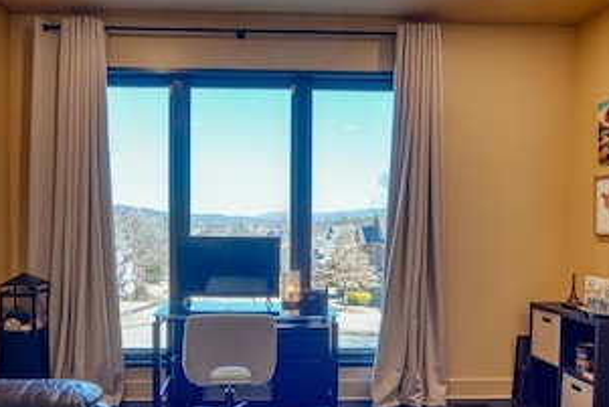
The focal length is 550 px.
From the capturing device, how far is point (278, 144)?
4.30 m

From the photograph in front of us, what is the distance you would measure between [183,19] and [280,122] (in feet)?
3.40

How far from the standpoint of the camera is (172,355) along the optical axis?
12.8 ft

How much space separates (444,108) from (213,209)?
1.92 meters

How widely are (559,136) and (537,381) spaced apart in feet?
6.14

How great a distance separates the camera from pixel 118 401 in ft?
12.5

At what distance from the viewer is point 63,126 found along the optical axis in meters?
3.79

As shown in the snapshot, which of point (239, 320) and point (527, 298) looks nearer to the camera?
point (239, 320)

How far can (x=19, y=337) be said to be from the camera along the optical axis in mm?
3482

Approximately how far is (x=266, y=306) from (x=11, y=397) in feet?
6.16

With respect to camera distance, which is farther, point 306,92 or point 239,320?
point 306,92

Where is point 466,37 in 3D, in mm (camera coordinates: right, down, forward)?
(1203, -1238, 4332)

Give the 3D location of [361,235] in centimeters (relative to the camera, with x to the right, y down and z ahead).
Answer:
(43, 27, 435)

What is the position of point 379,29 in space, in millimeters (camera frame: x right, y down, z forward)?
(538, -1285, 4236)

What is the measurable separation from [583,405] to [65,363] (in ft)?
11.4

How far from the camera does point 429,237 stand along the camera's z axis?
4.11 m

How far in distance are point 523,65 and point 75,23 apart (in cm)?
333

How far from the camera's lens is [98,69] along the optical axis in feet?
12.7

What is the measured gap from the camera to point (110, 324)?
12.6 ft

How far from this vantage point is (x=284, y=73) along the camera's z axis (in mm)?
4224
